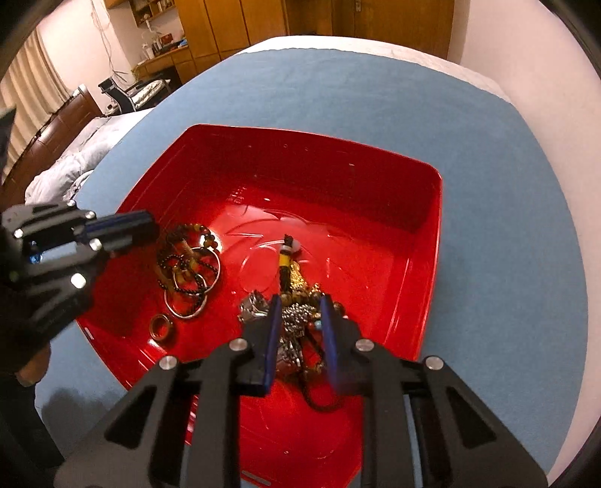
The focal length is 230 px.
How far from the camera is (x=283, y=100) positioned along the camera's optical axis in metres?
0.341

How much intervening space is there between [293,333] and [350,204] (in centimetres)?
13.5

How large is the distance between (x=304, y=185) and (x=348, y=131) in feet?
0.401

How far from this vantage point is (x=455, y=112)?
316 millimetres

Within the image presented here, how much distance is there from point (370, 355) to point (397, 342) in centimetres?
7.8

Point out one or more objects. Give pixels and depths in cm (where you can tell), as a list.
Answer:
- bed (64, 165)
- copper ring (162, 327)
- chair (123, 93)
- silver bangle (186, 305)
- red tray (301, 169): 22.0 cm
- blue cloth (488, 188): 22.4 cm

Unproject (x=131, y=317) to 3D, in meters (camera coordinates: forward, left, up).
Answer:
(0.176, 0.171, -0.072)

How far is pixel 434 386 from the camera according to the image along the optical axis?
2.12 inches

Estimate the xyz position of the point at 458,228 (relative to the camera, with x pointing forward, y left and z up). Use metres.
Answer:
(0.201, -0.165, 0.018)

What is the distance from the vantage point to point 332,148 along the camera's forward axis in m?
0.185

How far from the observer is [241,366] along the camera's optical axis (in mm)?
70

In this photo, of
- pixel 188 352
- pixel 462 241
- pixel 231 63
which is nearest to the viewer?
pixel 188 352

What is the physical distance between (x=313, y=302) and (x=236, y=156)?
0.176m

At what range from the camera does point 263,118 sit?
31.6 cm

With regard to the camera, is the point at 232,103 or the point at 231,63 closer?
the point at 232,103

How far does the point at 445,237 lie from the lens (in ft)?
0.647

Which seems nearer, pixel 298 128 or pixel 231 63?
pixel 298 128

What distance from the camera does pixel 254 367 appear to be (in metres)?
0.070
